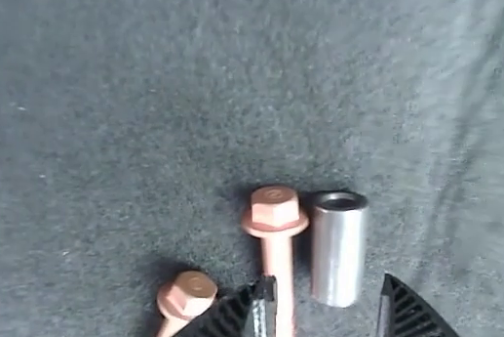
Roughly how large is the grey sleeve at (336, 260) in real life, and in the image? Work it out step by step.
Physical size ≈ 3.9 cm
Edges: (336, 190), (336, 307)
Size in pixels = 307 - 190 = 117 px
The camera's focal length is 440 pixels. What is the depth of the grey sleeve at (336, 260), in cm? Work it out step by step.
Distance from the camera = focal length * physical size / size in pixels = 440 * 3.9 / 117 = 14.7 cm
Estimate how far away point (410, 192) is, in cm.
15.0
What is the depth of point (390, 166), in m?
0.145
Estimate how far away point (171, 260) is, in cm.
15.7
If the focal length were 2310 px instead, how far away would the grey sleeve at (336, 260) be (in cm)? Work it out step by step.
Distance from the camera = focal length * physical size / size in pixels = 2310 * 3.9 / 117 = 77.0 cm
